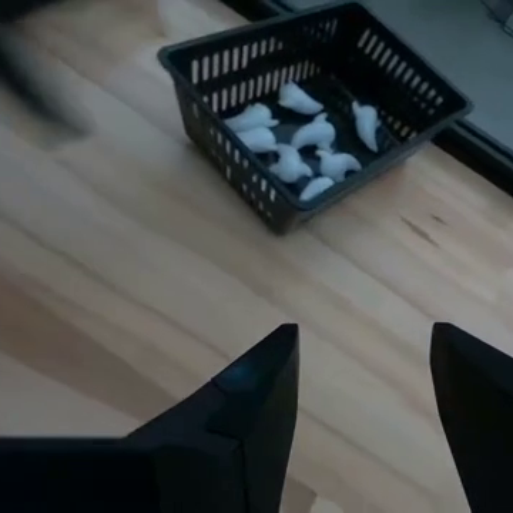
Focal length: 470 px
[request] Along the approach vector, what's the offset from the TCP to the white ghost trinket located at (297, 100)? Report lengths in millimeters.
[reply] 224
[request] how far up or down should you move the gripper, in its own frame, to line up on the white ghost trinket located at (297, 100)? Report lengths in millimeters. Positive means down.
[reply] -46
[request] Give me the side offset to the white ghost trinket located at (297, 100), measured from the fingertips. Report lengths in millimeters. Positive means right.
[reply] -29
